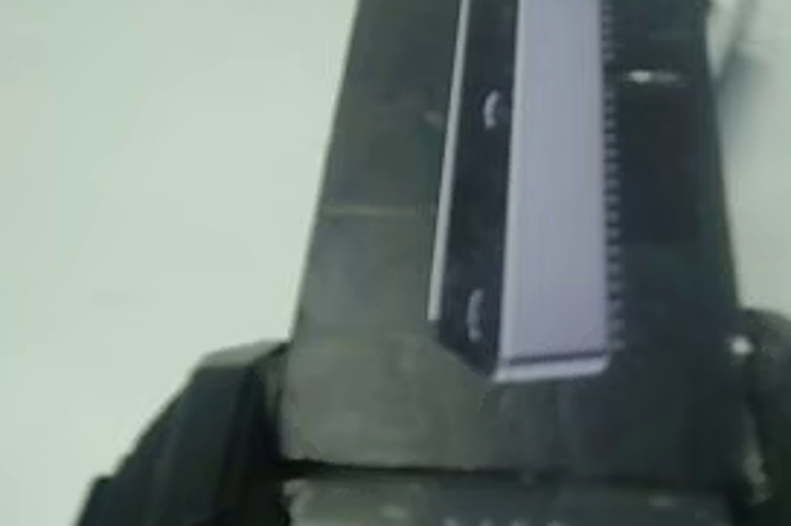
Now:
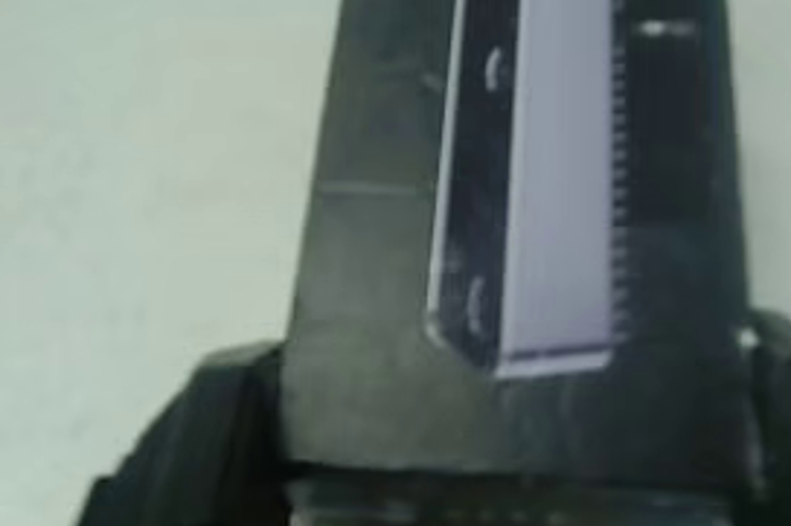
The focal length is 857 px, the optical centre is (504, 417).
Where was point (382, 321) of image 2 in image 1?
moved
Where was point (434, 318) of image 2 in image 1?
moved
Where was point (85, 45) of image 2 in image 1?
hidden
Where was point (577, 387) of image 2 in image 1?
moved
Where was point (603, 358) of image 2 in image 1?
moved
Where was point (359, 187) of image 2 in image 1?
moved
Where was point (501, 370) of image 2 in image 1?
moved
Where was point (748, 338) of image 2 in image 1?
on the gripper
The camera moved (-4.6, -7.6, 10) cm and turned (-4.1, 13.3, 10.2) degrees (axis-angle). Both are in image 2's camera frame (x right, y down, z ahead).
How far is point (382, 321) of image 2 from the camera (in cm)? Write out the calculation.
In image 1: it moved, so can't triangulate
Depth ~ 10.3 cm
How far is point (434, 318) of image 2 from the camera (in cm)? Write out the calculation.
In image 1: it moved, so can't triangulate
Depth ~ 10.3 cm
